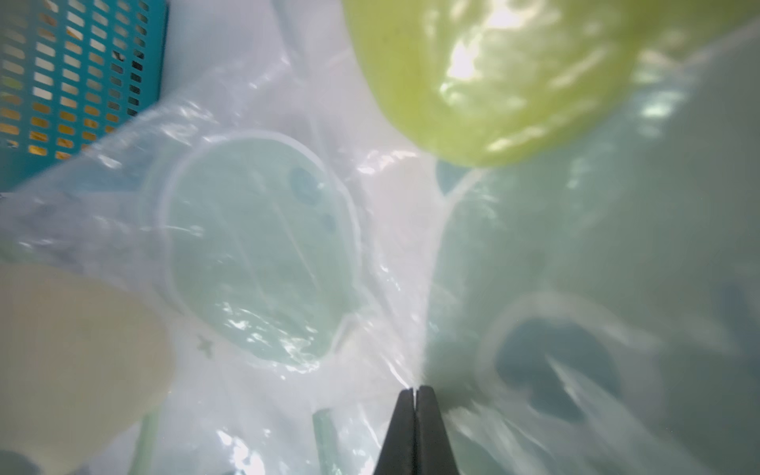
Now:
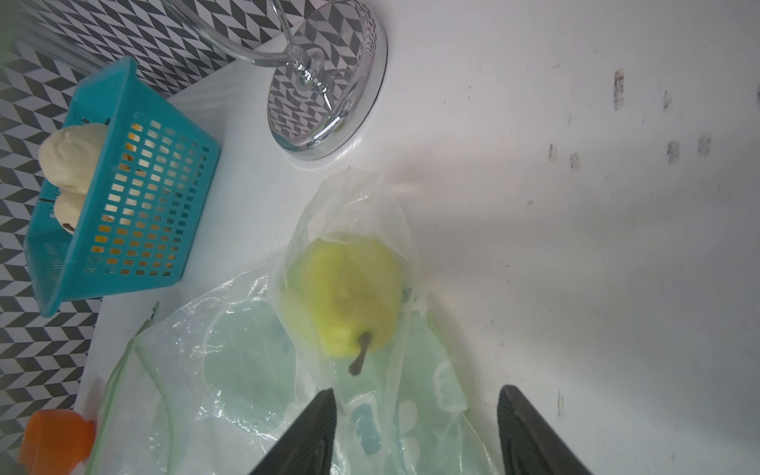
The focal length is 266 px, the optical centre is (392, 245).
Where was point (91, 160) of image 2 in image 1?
out of view
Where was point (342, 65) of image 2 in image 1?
out of view
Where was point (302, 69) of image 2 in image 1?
out of view
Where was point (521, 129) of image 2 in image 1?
out of view
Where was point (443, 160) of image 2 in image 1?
out of view
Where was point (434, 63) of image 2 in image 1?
out of view
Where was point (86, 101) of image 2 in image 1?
out of view
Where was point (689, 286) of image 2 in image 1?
out of view
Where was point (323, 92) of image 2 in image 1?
out of view
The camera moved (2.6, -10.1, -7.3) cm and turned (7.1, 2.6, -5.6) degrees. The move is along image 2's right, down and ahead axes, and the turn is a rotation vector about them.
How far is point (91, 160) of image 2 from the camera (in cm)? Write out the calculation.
Match in image 1: out of view, so can't triangulate
Depth by eye ≈ 31.8 cm
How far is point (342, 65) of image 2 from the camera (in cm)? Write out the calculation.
Match in image 1: out of view, so can't triangulate
Depth by eye ≈ 23.8 cm
